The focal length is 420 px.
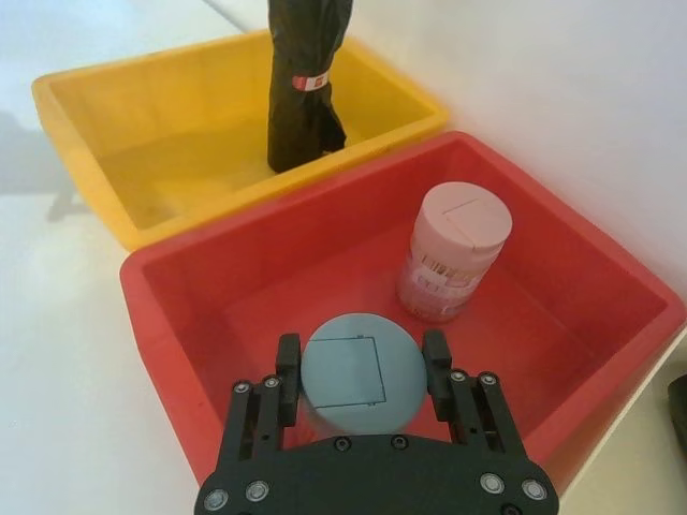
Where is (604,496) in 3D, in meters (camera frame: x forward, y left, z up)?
(0.224, -0.139, -0.128)

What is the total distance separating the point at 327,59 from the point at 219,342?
0.620 ft

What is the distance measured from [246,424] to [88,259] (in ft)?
0.679

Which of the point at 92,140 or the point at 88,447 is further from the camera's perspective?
the point at 92,140

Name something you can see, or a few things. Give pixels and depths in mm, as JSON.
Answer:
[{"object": "pale pink jar", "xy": [453, 252], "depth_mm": 219}, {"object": "roll", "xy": [304, 75], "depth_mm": 272}, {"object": "grey-blue round lid", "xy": [361, 371], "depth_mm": 162}]

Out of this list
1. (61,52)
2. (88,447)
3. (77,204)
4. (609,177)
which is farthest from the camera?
(61,52)

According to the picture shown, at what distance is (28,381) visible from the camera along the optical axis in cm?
23.4

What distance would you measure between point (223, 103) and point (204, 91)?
0.065 ft

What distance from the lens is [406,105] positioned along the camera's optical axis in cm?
32.7

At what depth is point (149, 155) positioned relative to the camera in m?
0.345

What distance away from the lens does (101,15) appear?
0.487 m

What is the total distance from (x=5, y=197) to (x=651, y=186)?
436 millimetres

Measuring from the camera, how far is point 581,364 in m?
0.264

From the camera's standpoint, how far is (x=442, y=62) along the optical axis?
32.0 centimetres

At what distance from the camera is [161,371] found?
6.75 inches

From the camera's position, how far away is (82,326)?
253mm

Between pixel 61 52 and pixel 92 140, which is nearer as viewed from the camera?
pixel 92 140

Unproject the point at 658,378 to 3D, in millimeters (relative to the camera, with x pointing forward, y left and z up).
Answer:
(260, -195, -76)
